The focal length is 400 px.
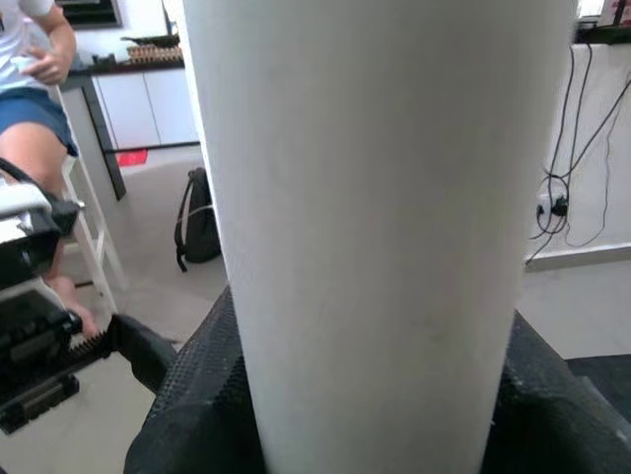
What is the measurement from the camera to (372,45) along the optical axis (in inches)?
1.70

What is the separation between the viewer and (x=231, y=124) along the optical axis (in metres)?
0.052

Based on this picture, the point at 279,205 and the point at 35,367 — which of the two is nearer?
the point at 279,205

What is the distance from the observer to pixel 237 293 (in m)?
0.062

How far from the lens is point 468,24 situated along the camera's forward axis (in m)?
0.043

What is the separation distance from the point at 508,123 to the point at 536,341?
4.7 cm

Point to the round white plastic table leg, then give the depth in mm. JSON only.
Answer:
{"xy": [380, 226], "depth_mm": 51}

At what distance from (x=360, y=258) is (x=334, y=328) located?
0.012 m

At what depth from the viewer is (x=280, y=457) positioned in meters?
0.062

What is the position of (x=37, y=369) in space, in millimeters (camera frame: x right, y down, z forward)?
(-135, 67, 193)

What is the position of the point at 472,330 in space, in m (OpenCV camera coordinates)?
(0.023, 0.014, 0.059)

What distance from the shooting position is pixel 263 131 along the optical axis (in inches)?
1.96

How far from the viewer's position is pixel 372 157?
4.8 centimetres

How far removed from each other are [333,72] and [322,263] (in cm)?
2.4

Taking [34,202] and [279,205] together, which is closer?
[279,205]

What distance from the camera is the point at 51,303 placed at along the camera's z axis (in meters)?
0.200
